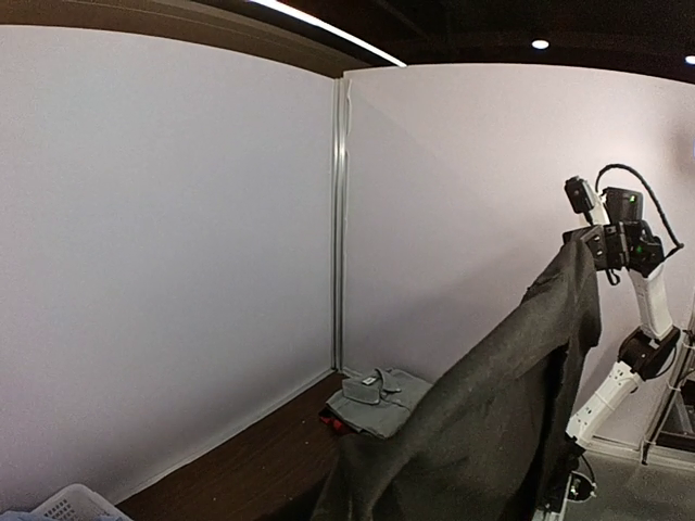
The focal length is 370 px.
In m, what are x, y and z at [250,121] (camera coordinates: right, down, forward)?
(-0.252, -0.356, 0.788)

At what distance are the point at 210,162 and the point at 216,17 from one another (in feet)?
8.229

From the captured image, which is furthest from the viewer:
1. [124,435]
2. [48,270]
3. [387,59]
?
[387,59]

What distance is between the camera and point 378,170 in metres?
1.019

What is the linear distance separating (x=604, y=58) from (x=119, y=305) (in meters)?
3.915

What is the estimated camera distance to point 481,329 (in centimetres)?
93.5

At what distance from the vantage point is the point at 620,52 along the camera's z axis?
2341 millimetres

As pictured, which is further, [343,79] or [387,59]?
[387,59]

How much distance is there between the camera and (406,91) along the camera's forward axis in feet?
3.012

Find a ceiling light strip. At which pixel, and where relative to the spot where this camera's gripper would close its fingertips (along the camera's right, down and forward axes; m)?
[346,37], offset (-0.104, -2.435, 3.098)

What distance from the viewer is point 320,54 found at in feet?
11.201

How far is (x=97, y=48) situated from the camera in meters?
0.449

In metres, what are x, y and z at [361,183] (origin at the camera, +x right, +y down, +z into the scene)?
(0.012, -0.260, 1.062)

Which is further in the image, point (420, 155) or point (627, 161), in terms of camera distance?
point (420, 155)

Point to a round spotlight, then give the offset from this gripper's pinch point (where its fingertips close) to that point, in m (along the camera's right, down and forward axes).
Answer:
(540,45), offset (1.779, -2.257, 2.679)

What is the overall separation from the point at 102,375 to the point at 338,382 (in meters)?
0.719

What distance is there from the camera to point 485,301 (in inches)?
36.06

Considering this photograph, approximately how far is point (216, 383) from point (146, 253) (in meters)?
0.371

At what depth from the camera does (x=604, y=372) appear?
2.510 feet
